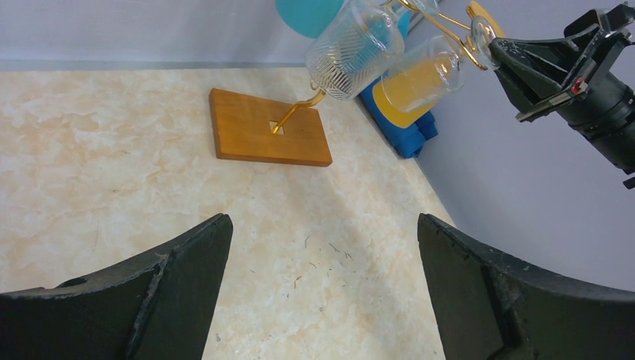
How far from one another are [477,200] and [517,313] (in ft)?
2.710

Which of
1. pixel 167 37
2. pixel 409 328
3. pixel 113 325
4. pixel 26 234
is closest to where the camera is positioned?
pixel 113 325

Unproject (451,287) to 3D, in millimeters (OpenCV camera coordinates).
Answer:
(43, 36, 108)

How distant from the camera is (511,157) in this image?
74.3cm

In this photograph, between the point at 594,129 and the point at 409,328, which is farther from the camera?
the point at 409,328

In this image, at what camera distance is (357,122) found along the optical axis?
741 mm

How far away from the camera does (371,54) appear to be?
292 millimetres

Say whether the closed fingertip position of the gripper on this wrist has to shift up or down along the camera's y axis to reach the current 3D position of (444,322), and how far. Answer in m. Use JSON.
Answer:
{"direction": "down", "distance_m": 0.031}

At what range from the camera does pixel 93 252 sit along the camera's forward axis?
348mm

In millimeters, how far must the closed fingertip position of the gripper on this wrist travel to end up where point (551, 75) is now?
313

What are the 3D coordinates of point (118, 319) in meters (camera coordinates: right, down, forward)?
(-0.044, 0.030, 0.069)

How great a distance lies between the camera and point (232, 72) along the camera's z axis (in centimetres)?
58.7

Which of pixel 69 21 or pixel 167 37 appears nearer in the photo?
pixel 69 21

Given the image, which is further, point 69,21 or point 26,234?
point 69,21

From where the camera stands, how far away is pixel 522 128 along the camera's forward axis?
2.348ft

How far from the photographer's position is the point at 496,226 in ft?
2.626

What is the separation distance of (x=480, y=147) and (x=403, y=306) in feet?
1.454

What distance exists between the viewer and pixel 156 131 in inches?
17.77

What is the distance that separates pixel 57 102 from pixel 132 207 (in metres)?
0.161

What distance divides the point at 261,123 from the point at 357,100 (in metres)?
0.315

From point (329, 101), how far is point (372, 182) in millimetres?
204

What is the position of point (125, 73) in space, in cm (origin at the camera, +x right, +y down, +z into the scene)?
(-28.6, -15.4, 46.4)

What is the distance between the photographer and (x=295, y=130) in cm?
58.5

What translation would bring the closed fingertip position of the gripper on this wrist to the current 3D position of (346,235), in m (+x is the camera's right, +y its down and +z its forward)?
(0.041, 0.077, 0.419)

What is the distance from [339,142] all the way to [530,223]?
1.602ft

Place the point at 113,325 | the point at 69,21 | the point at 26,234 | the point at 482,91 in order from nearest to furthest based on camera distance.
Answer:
the point at 113,325
the point at 26,234
the point at 69,21
the point at 482,91

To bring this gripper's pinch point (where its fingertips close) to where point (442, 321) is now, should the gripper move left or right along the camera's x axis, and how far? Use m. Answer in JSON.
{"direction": "right", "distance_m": 0.043}
